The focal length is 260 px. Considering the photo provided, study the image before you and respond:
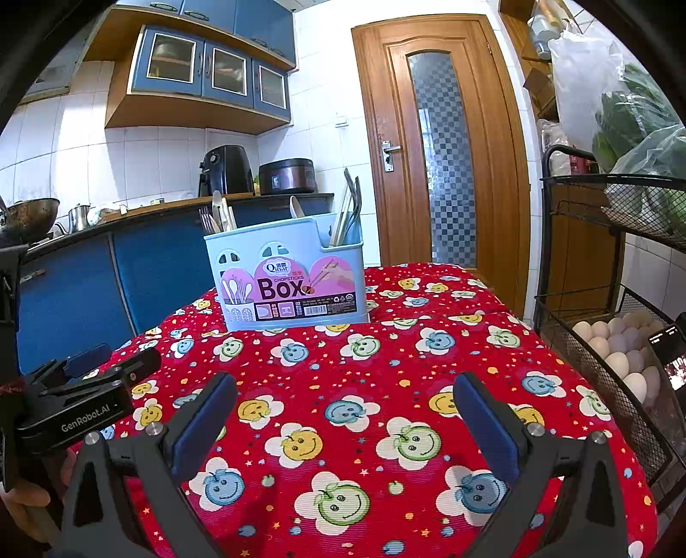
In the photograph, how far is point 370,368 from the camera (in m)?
0.226

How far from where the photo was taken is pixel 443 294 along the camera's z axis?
0.385m

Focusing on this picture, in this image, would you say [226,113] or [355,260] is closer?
[355,260]

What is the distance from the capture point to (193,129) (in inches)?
41.88

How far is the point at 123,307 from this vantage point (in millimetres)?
511

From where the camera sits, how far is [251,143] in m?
1.509

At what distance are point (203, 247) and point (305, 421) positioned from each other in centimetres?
76.1

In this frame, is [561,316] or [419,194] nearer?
[561,316]

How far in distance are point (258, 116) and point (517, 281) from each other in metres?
1.740

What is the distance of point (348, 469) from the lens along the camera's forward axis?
13.0 cm

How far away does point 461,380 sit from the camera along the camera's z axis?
0.099 meters

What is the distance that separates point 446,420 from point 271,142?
6.110 feet

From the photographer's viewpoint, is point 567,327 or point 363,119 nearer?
point 567,327

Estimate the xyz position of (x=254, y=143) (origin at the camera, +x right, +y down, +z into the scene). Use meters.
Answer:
(-0.626, -1.076, 1.524)

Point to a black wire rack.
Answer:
(600, 309)

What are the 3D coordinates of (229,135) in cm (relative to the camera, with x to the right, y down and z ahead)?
(-71.9, -101.8, 131.0)

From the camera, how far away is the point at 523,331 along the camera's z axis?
237 mm

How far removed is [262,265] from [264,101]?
4.685 feet
